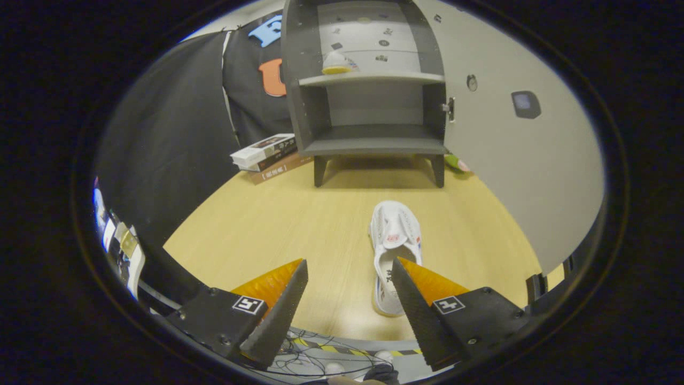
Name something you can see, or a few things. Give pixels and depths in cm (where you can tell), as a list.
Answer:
- white slip-on shoe (393, 244)
- yellow sole (336, 70): 28.6 cm
- dark grey shoe cabinet (368, 91): 49.7 cm
- wooden table (278, 224): 34.5 cm

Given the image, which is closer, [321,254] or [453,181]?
[321,254]

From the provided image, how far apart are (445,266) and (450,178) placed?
0.348 meters

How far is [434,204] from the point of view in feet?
1.196

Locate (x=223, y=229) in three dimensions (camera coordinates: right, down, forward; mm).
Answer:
(-300, 97, 330)

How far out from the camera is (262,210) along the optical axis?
39.6 cm

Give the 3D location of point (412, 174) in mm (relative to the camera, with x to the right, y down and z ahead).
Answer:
(201, -73, 501)

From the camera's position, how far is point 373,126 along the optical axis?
54.9 cm

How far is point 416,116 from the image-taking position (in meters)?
0.529

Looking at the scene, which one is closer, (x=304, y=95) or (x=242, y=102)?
(x=304, y=95)

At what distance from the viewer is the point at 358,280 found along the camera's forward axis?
8.70 inches

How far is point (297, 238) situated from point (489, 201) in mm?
478

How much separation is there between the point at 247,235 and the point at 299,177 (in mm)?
287

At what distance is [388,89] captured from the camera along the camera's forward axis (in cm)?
47.8

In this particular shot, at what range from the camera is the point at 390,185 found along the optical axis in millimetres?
453

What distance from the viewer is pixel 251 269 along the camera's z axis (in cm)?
23.6

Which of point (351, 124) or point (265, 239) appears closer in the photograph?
point (265, 239)

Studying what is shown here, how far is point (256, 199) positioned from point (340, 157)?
1.166 feet
